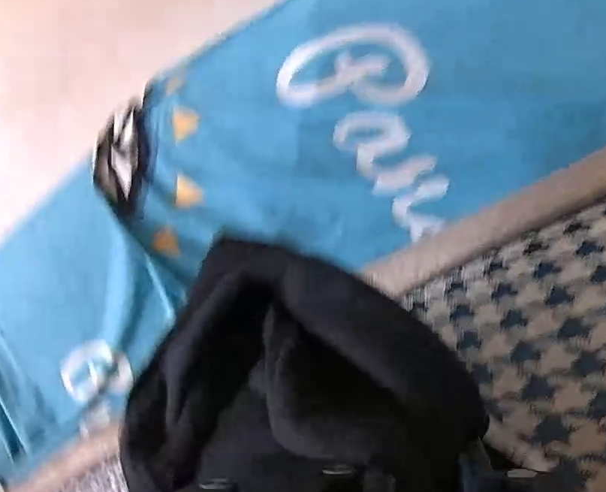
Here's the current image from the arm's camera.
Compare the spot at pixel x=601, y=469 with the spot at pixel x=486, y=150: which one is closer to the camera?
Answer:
spot at pixel x=601, y=469
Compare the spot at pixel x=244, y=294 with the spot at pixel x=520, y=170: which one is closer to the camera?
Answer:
spot at pixel x=244, y=294
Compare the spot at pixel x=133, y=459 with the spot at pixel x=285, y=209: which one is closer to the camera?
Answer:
spot at pixel x=133, y=459
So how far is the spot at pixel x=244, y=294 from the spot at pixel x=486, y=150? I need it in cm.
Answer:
19.1
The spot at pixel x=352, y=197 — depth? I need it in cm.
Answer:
34.0
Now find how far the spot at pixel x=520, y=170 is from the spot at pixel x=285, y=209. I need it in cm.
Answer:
14.4
